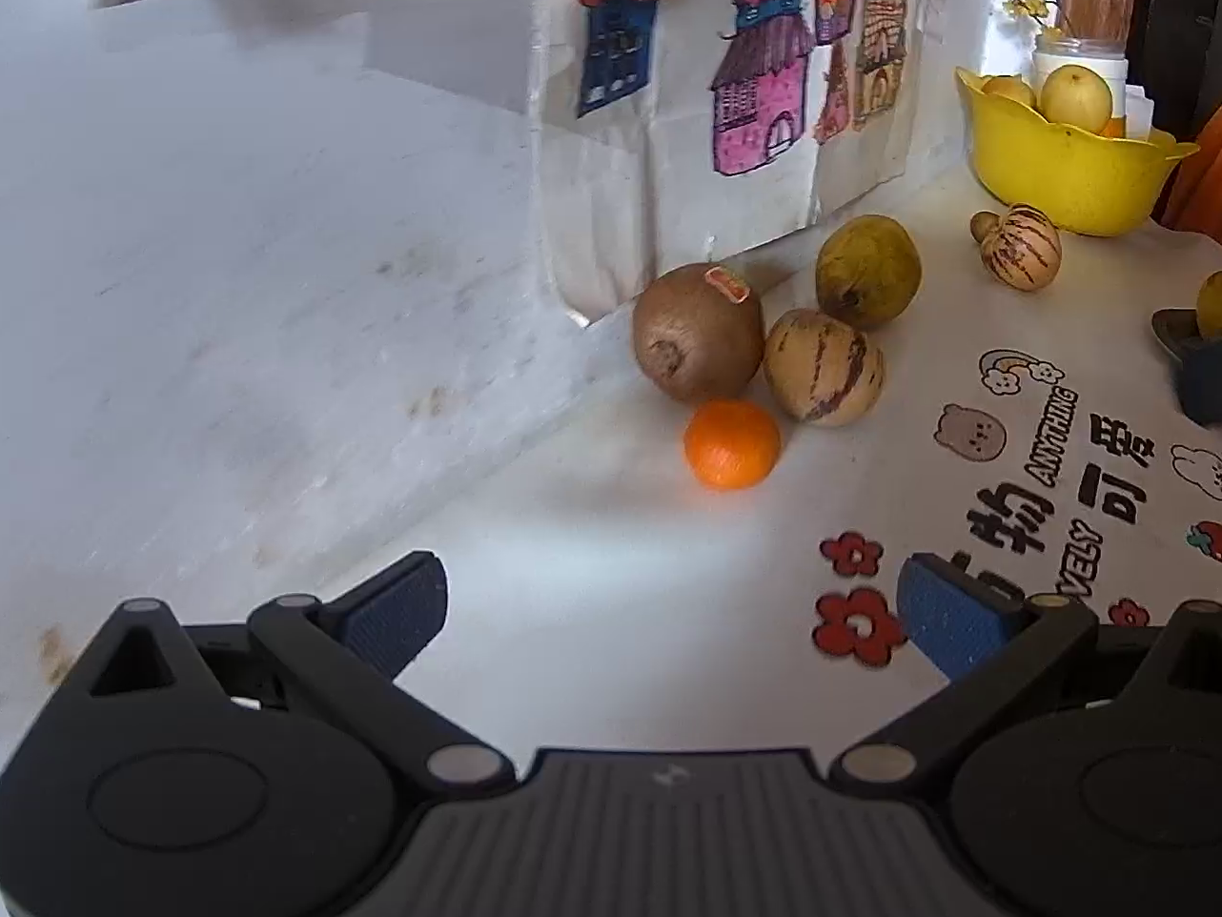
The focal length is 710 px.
Question: Looking at the small orange seen at column 731, row 442, how wide is it, in cm? Use a full sentence.
Answer: The breadth of the small orange seen at column 731, row 442 is about 3.4 cm.

Question: I'm trying to tell which is farther from the camera, the striped melon seen at column 1023, row 249 or the brown stickered kiwi seen at column 700, row 331. Use a full sentence.
Answer: Of the striped melon seen at column 1023, row 249 and the brown stickered kiwi seen at column 700, row 331, the one farther from the camera is the striped melon.

Question: The striped melon seen at column 1023, row 249 and the brown stickered kiwi seen at column 700, row 331: distance, in cm? Use a full sentence.
Answer: Between the striped melon seen at column 1023, row 249 and the brown stickered kiwi seen at column 700, row 331, the distance is 24.8 cm.

